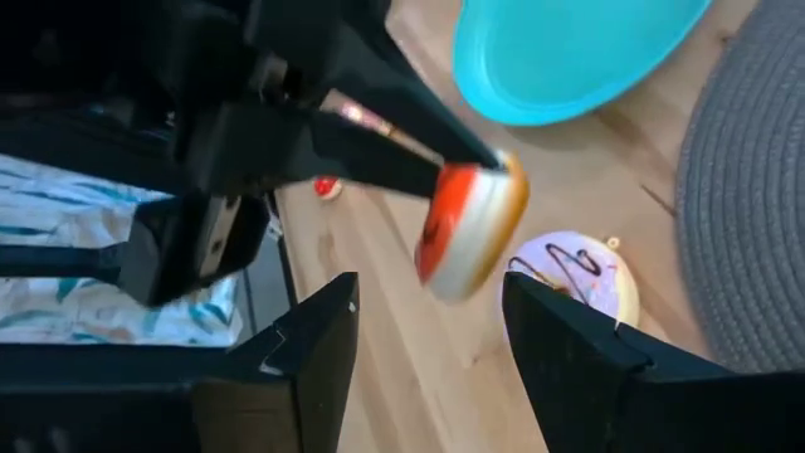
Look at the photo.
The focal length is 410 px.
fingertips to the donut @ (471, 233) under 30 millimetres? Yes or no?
yes
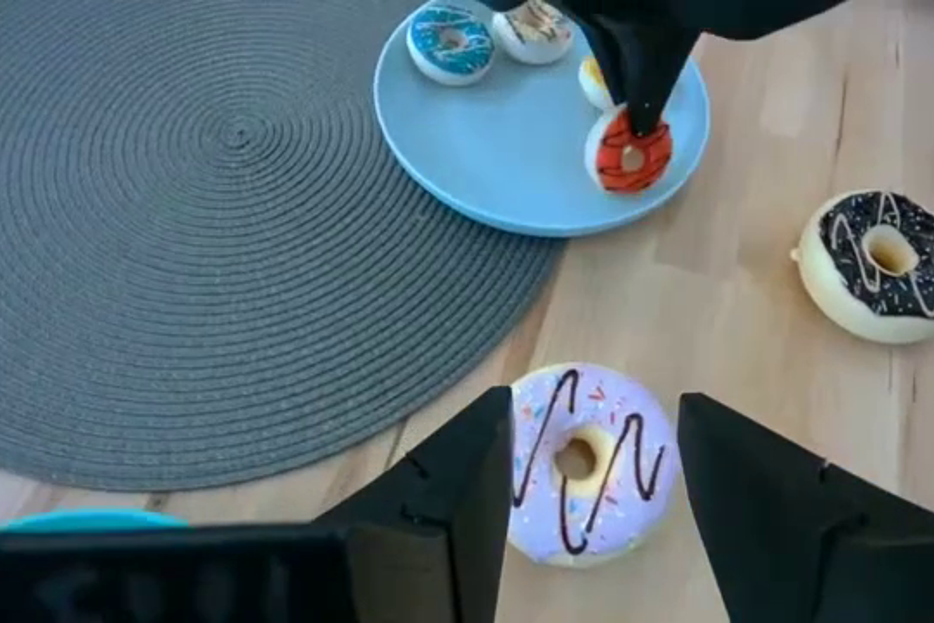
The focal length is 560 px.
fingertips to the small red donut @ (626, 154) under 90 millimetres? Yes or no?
no
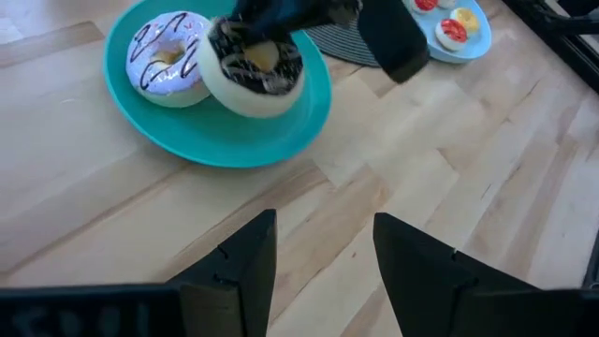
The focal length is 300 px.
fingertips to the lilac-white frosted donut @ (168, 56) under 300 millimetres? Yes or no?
yes
